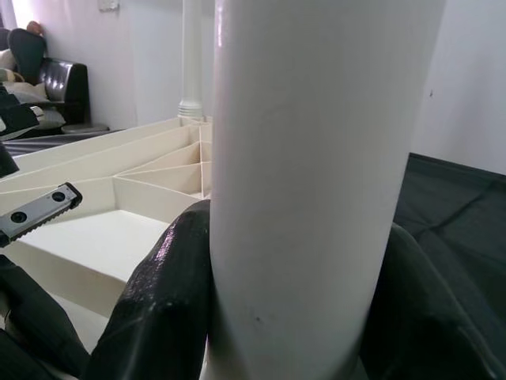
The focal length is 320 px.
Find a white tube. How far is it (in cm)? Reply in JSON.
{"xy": [341, 168], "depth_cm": 5.2}
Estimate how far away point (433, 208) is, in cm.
40.4
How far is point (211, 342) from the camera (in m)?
0.066
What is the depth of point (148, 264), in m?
0.060
